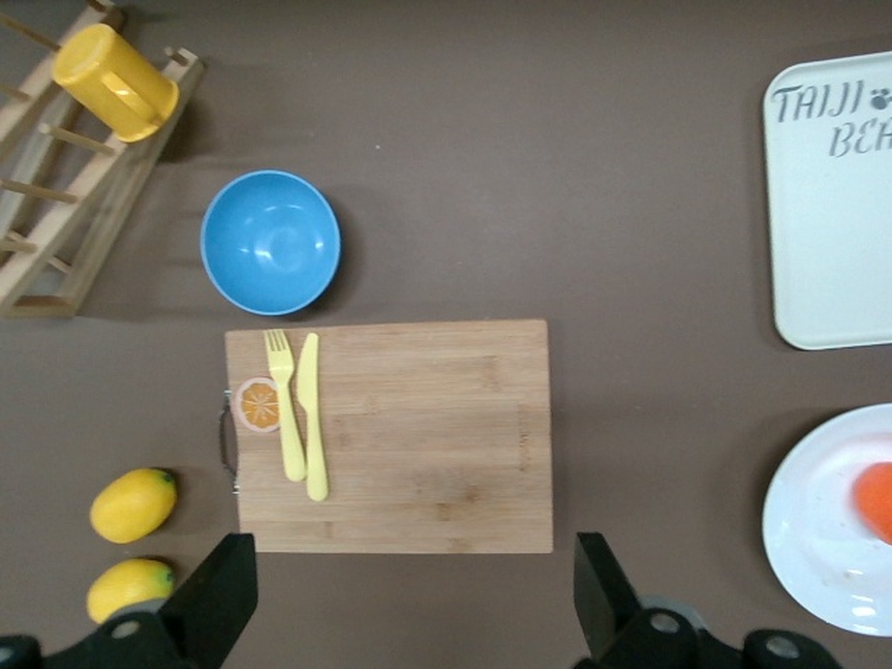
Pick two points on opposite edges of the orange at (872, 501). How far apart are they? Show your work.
Actual span ≈ 6.1 cm
Endpoints: (872, 466), (872, 531)
Span in the image = 531 - 466 = 65 px
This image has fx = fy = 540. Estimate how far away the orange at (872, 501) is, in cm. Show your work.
Depth = focal length · actual span / span in the image = 540 · 6.1 / 65 = 50.7 cm
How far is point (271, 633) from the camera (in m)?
0.592
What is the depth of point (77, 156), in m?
0.573
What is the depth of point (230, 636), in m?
0.135
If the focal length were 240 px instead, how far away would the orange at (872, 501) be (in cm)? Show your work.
Depth = focal length · actual span / span in the image = 240 · 6.1 / 65 = 22.5 cm
